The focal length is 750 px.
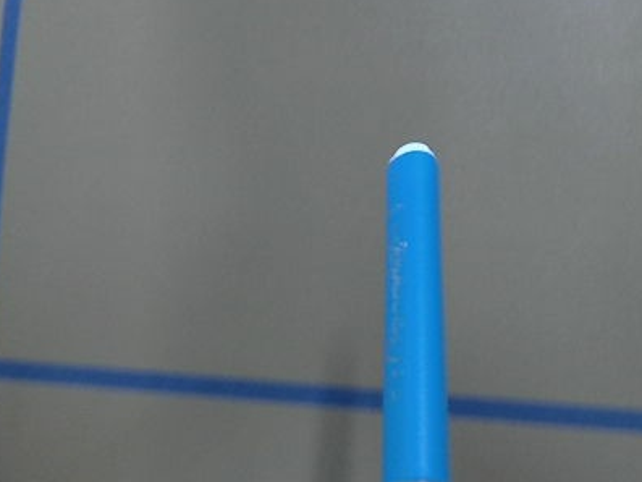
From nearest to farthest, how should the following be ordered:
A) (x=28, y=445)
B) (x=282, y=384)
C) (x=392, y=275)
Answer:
(x=392, y=275)
(x=282, y=384)
(x=28, y=445)

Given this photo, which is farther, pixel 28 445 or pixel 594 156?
pixel 28 445

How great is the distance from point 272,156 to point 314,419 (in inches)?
5.26

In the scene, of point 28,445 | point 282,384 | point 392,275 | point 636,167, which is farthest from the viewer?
point 28,445

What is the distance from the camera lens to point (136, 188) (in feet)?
1.305

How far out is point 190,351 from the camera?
15.35 inches

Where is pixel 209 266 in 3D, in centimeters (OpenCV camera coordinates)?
(-5.7, 1.3, 38.9)

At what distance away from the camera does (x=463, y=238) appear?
0.365m

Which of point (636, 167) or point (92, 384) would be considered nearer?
point (636, 167)

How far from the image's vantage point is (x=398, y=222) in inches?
7.71

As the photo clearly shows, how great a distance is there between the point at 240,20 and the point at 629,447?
285mm

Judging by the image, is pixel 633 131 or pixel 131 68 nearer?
pixel 633 131

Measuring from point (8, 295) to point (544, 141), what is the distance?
291 mm

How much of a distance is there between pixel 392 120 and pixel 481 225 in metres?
0.069

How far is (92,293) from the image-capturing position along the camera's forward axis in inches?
15.79

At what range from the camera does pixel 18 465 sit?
0.405 m

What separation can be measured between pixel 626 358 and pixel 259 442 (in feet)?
0.597

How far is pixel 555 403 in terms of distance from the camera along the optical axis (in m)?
0.356

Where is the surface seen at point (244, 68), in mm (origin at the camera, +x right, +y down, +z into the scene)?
(-40, -91, 388)

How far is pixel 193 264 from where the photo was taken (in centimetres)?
39.1

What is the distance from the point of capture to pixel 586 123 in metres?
0.355

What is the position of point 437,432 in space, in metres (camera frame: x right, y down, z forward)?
(0.026, 0.042, 0.166)

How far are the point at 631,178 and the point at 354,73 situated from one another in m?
0.145
